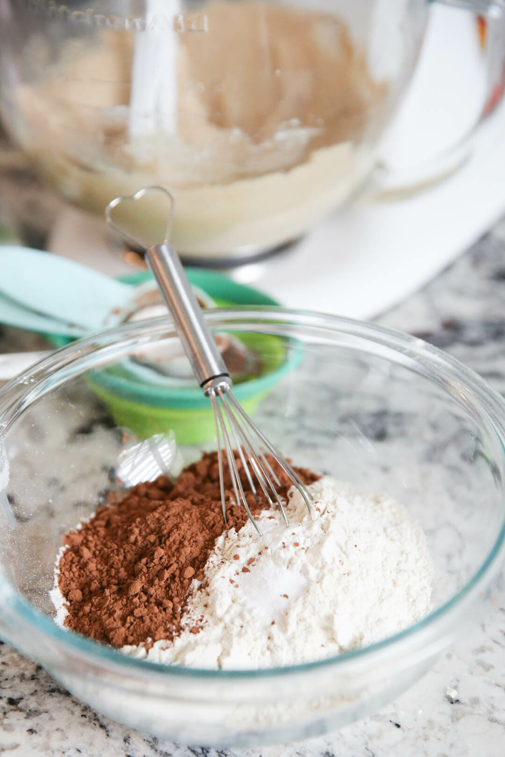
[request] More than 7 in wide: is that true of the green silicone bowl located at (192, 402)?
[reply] no
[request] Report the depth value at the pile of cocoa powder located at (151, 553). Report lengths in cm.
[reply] 43.2
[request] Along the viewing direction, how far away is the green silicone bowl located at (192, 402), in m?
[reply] 0.497
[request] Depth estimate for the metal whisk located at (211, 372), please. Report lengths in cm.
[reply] 44.7
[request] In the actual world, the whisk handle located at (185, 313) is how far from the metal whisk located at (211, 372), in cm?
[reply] 2.8
